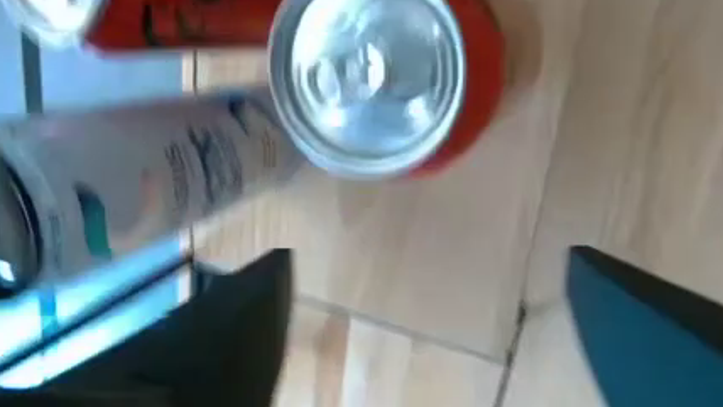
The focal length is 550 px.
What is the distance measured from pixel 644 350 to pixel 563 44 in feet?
0.578

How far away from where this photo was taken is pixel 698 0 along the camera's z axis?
0.780 feet

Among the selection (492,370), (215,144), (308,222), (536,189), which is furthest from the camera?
(492,370)

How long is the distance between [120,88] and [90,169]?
1.459m

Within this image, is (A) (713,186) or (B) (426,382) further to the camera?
(B) (426,382)

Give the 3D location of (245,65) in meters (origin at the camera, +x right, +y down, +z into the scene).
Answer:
(-0.061, -0.074, 0.292)

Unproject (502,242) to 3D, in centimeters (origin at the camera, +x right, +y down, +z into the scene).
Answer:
(6.8, 1.8, 26.1)

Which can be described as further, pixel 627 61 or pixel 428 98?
pixel 627 61

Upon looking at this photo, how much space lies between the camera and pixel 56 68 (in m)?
1.566

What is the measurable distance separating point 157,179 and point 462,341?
0.172 meters

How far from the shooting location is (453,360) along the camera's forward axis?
0.343 m

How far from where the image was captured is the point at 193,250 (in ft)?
1.128

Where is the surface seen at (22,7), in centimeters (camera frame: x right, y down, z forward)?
(-10.8, -6.2, 17.5)

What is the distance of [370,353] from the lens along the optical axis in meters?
0.367

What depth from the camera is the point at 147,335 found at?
0.072 meters

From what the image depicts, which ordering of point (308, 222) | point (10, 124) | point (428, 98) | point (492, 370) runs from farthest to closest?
point (492, 370)
point (308, 222)
point (10, 124)
point (428, 98)

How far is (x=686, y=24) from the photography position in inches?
9.53

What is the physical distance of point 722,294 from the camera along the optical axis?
268mm

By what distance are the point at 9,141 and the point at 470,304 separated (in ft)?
0.677

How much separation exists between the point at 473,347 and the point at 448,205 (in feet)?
0.249

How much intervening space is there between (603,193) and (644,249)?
0.036 meters

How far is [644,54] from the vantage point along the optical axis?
253 millimetres
